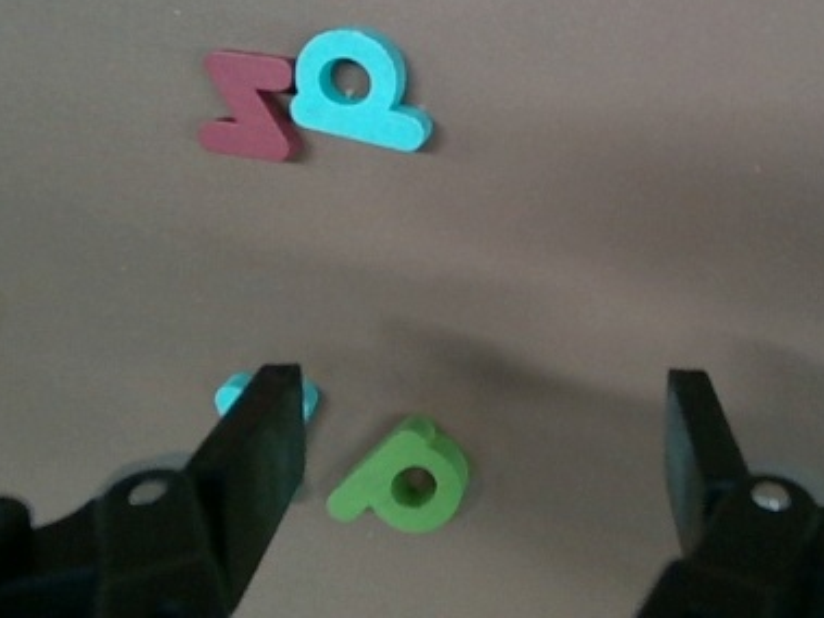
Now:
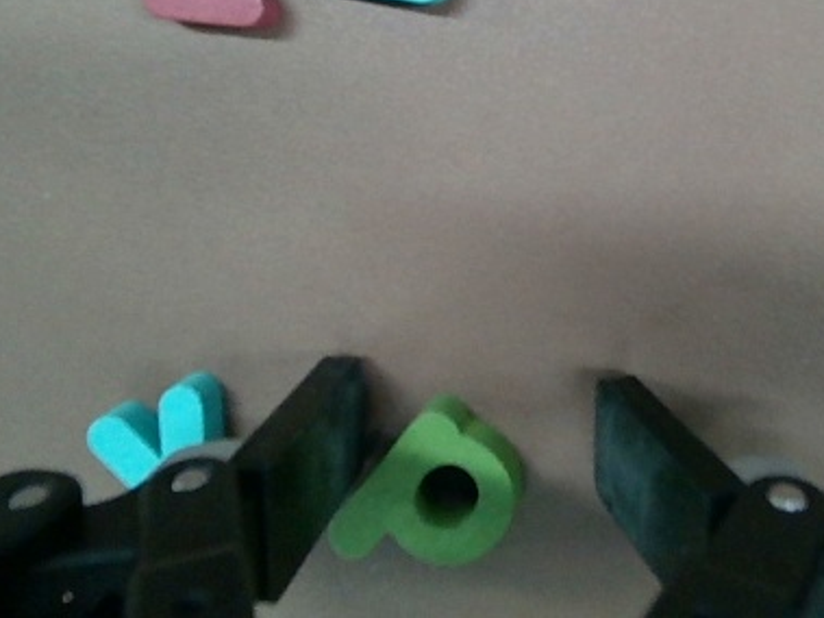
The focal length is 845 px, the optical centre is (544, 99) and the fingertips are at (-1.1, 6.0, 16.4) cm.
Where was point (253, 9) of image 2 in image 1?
[281, 149]
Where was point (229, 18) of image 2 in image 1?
[264, 154]
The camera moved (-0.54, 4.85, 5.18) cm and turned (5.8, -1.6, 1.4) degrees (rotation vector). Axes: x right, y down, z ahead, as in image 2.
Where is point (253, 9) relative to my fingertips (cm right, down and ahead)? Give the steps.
Match in image 1: (281, 149)
Lens distortion: small
Corrected for the turn = (281, 149) rotated by (-5.8, 1.6, -1.4) degrees = (306, 241)
Shift in y = 241 - 9 = 232 px
Pixels from centre = 241 - 99 = 142 px
Depth = (focal length * move down - pixels from centre * move ahead) / shift = (845 * 4.85 - 142 * 5.18) / 232 = (4098.25 - 735.56) / 232 = 3362.69 / 232 = 14.5 cm
Right of the camera = (x - centre x) * depth / focal length = (253 - 544) * 14.5 / 845 = -5.0 cm
Down from the camera = (y - centre y) * depth / focal length = (9 - 99) * 14.5 / 845 = -1.5 cm
Offset = (right, down, depth) - fingertips = (-5.0, -1.5, 14.5) - (-1.1, 6.0, 16.4) = (-3.9, -7.5, -1.9) cm
Between the fingers? no
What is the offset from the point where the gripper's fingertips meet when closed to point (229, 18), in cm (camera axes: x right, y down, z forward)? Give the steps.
Match in image 1: (264, 154)
Lens distortion: small
Corrected for the turn = (264, 154) rotated by (-5.8, 1.6, -1.4) degrees = (289, 246)
Shift in y = 246 - 18 = 228 px
Pixels from centre = 246 - 99 = 147 px
Depth = (focal length * move down - pixels from centre * move ahead) / shift = (845 * 4.85 - 147 * 5.18) / 228 = (4098.25 - 761.46) / 228 = 3336.79 / 228 = 14.6 cm
Right of the camera = (x - centre x) * depth / focal length = (229 - 544) * 14.6 / 845 = -5.4 cm
Down from the camera = (y - centre y) * depth / focal length = (18 - 99) * 14.6 / 845 = -1.4 cm
Offset = (right, down, depth) - fingertips = (-5.4, -1.4, 14.6) - (-1.1, 6.0, 16.4) = (-4.3, -7.4, -1.8) cm
Between the fingers? no
